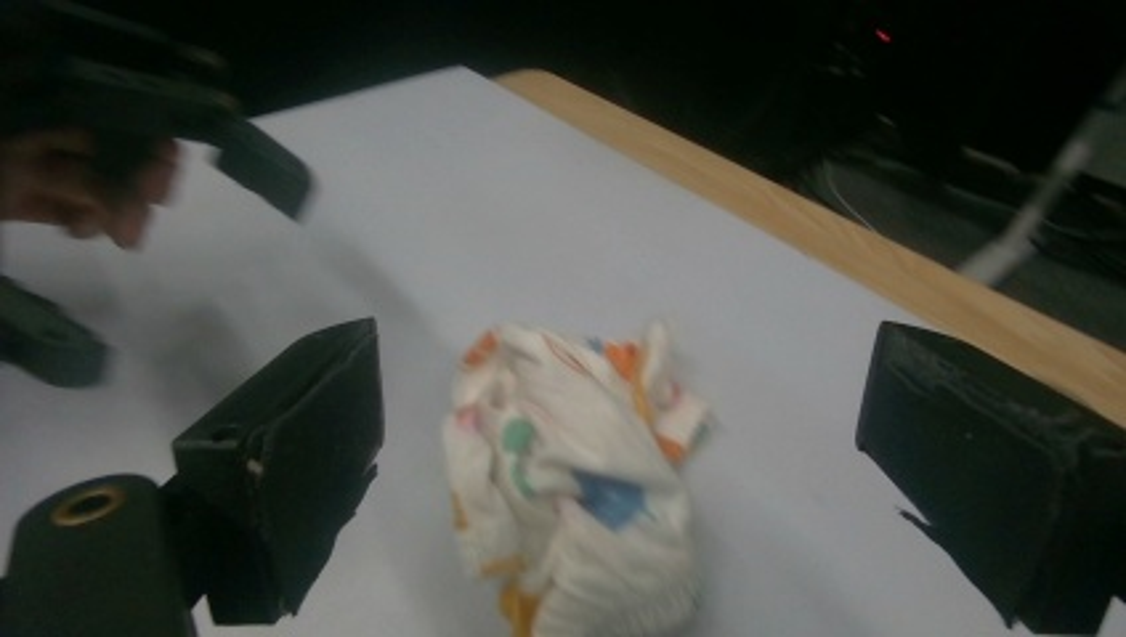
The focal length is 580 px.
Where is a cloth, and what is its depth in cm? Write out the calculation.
Pixel: (572, 428)
Edge pixels: (450, 480), (681, 480)
Apparent size = 681 - 450 = 231 px
Physical size: about 7.9 cm
Depth = focal length * physical size / apparent size = 580 * 7.9 / 231 = 19.8 cm
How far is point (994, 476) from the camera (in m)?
0.066
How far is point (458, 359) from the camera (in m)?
0.293
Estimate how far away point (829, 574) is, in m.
0.219
